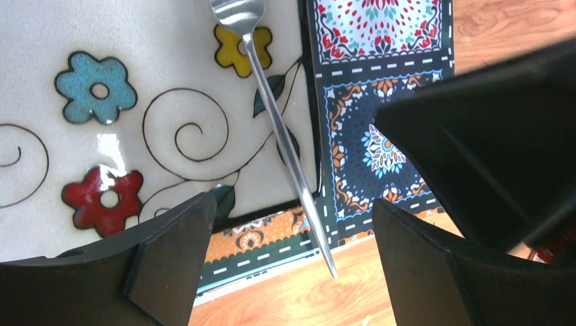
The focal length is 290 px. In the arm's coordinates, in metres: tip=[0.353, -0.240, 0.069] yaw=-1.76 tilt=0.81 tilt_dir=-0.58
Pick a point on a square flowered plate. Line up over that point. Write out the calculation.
Square flowered plate: at (134, 123)
Spot straight below the gripper: (269, 186)
Gap right in the image ≈ -0.076 m
Gap up in the image ≈ 0.038 m
Image right, in the arm's axes = (cos(yaw), sin(yaw)) = (cos(-1.76), sin(-1.76)) = (-0.188, -0.982)
Image up, in the arm's axes = (-sin(yaw), cos(yaw)) = (0.982, -0.188)
Move = gap right * image right + gap up * image up = -0.076 * (-0.188, -0.982) + 0.038 * (0.982, -0.188) = (0.052, 0.067) m
Goal = tip + move = (0.353, -0.240) + (0.052, 0.067) = (0.405, -0.173) m
Distance to move = sqrt(0.052^2 + 0.067^2) = 0.085 m
Lined up already (within 0.02 m)? 0.085 >= 0.02, so no
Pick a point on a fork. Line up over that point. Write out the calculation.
Fork: at (238, 13)
Spot straight below the gripper: (269, 186)
Gap right in the image ≈ -0.022 m
Gap up in the image ≈ 0.095 m
Image right, in the arm's axes = (cos(yaw), sin(yaw)) = (cos(-1.76), sin(-1.76)) = (-0.188, -0.982)
Image up, in the arm's axes = (-sin(yaw), cos(yaw)) = (0.982, -0.188)
Move = gap right * image right + gap up * image up = -0.022 * (-0.188, -0.982) + 0.095 * (0.982, -0.188) = (0.097, 0.004) m
Goal = tip + move = (0.353, -0.240) + (0.097, 0.004) = (0.450, -0.236) m
Distance to move = sqrt(0.097^2 + 0.004^2) = 0.097 m
Lined up already (within 0.02 m)? 0.097 >= 0.02, so no
